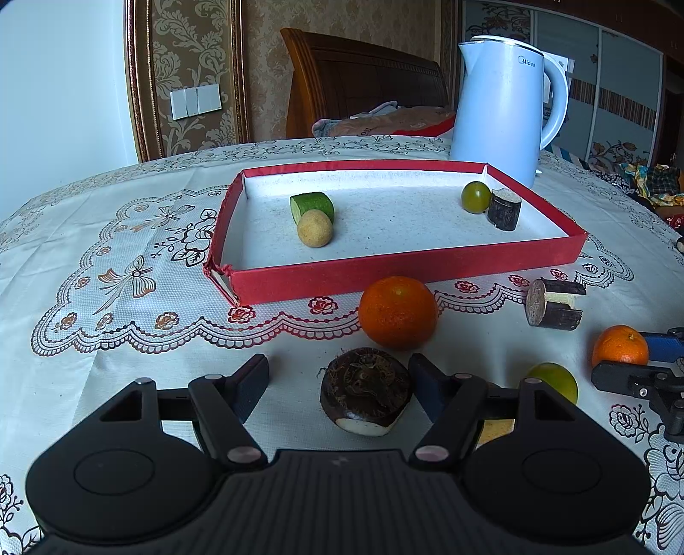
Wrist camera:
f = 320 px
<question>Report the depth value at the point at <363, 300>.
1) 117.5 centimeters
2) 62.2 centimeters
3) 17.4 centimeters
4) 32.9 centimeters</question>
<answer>3</answer>
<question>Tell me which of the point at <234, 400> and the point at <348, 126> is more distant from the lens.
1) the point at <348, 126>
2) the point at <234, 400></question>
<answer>1</answer>
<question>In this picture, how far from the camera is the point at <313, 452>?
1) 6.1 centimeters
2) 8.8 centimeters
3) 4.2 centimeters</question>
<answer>1</answer>
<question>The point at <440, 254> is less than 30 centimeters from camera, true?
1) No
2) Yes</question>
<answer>2</answer>
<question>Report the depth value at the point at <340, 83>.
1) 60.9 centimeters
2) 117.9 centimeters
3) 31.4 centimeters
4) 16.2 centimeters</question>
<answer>2</answer>
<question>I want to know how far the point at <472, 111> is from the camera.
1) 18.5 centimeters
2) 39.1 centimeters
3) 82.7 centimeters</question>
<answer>2</answer>
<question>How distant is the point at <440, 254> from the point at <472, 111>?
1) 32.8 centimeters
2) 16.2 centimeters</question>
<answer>1</answer>
